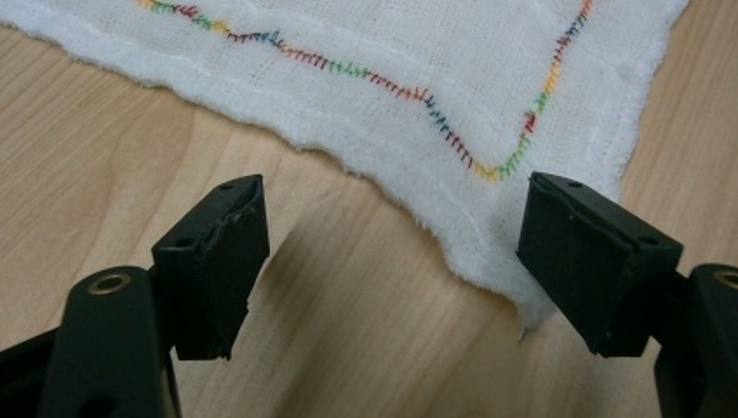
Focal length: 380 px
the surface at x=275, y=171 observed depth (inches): 5
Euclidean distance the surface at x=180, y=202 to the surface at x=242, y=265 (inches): 2
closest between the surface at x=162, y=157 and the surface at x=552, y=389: surface at x=552, y=389
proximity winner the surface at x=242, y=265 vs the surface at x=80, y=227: surface at x=242, y=265
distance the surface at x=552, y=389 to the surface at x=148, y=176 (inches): 5
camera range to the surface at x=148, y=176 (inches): 5
